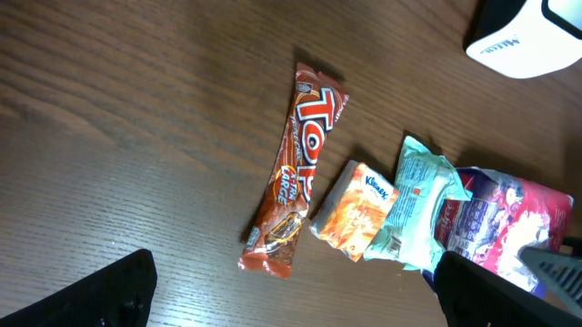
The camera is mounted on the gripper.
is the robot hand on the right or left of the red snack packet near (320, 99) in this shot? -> left
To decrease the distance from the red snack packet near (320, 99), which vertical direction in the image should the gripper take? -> up
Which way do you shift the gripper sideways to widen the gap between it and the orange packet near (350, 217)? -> left
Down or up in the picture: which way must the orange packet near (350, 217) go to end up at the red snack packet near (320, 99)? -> up
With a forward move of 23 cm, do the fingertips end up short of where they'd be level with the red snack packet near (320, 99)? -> nope
